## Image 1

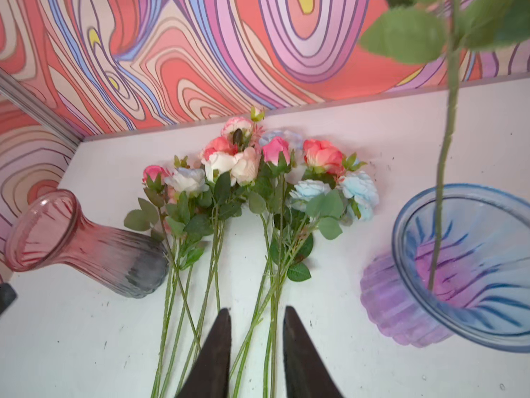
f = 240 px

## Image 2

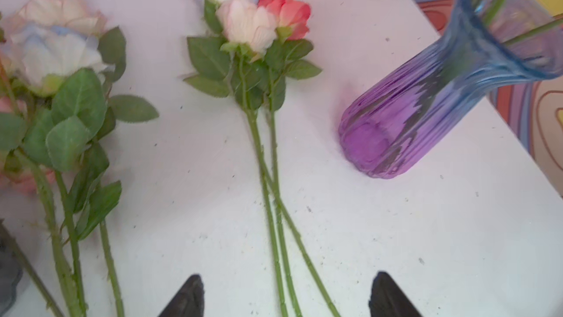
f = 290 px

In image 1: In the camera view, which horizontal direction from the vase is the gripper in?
right

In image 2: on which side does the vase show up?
right

